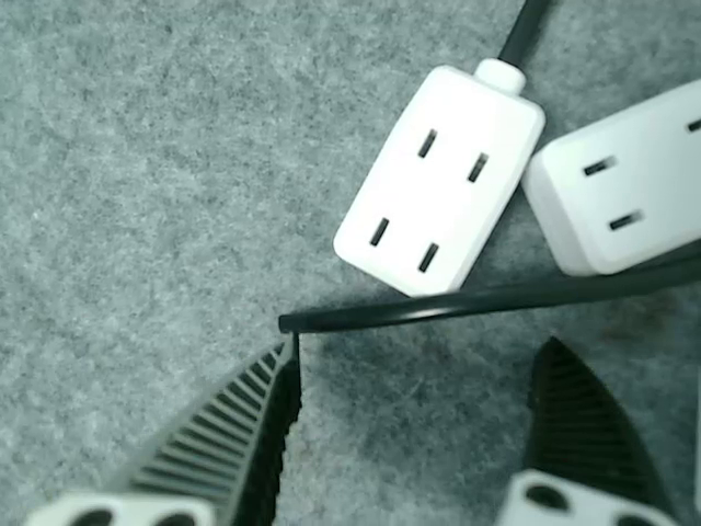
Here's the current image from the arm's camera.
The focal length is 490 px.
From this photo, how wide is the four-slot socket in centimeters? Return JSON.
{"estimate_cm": 3.0}
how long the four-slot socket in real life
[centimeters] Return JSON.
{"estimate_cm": 5.6}
